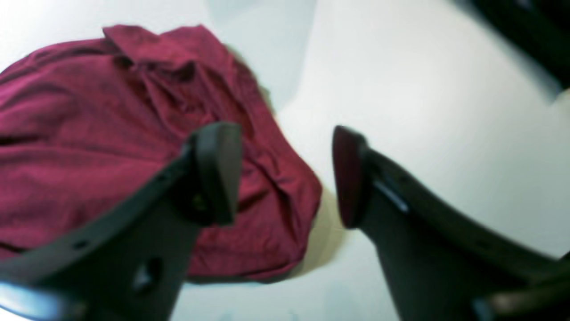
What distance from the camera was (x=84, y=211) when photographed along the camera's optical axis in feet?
0.600

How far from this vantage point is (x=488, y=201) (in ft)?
0.754

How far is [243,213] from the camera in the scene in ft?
0.678

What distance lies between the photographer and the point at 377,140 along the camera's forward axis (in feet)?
0.826

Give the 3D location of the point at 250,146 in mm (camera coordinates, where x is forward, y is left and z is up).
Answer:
(212, 30, 12)

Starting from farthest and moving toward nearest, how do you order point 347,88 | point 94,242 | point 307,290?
point 347,88 → point 307,290 → point 94,242

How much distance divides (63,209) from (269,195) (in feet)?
0.512

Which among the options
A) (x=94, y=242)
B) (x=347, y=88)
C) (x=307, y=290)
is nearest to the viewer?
(x=94, y=242)

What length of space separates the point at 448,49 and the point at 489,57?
0.054 m

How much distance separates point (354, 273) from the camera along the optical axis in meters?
0.200

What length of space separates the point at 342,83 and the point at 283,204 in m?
0.159

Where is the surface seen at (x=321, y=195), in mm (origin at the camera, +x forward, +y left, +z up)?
(220, -32, -31)

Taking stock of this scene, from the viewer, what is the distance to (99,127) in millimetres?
209

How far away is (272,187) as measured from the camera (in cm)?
21.5

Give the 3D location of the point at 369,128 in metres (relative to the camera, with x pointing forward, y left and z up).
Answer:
(0.257, -0.088, 0.034)

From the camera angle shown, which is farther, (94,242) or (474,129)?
(474,129)

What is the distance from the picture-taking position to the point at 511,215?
0.226m

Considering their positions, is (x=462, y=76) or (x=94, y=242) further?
(x=462, y=76)

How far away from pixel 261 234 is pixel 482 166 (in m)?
0.229

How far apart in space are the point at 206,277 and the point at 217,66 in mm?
189

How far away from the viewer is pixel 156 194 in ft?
0.228

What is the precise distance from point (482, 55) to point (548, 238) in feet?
0.747

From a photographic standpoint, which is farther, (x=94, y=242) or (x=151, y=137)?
(x=151, y=137)
